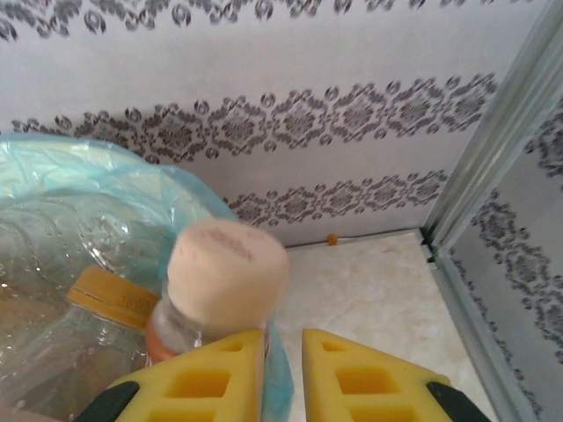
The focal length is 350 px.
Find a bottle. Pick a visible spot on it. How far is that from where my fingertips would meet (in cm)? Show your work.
Where the fingertips would meet: pixel (284, 345), depth ≈ 9.3 cm
Bottle: pixel (227, 265), depth ≈ 8.7 cm
Ahead = object depth - fingertip depth = 8.7 - 9.3 = -0.6 cm
Right of the fingertips ≈ -1.4 cm
Down from the fingertips ≈ -2.2 cm
Total distance = √(ahead² + right² + down²) = √((-0.6)² + (-1.4)² + (-2.2)²) = 2.7 cm
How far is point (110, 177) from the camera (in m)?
0.177
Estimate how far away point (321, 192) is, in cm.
43.2
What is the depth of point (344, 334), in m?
0.416
